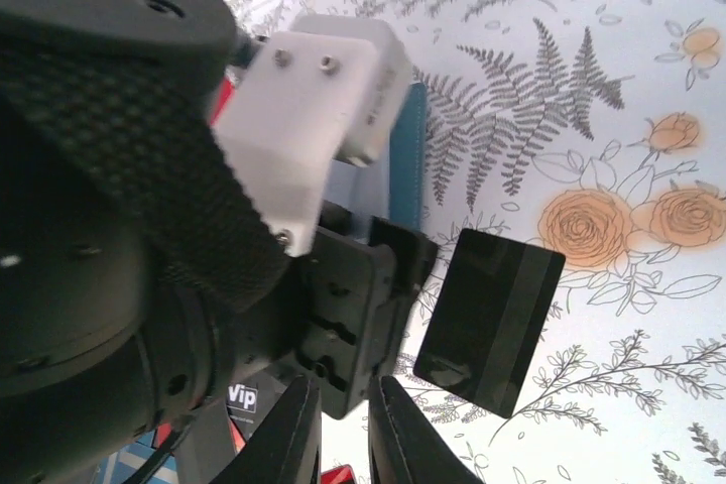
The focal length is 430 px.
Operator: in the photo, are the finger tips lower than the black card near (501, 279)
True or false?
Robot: True.
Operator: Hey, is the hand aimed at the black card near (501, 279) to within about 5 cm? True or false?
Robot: False.
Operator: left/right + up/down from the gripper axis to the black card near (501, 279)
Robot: The gripper should go 7.7 cm right and 3.9 cm down.
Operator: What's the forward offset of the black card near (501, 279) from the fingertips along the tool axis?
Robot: Around 12.4 cm forward.
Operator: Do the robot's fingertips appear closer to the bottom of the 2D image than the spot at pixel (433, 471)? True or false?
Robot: False.
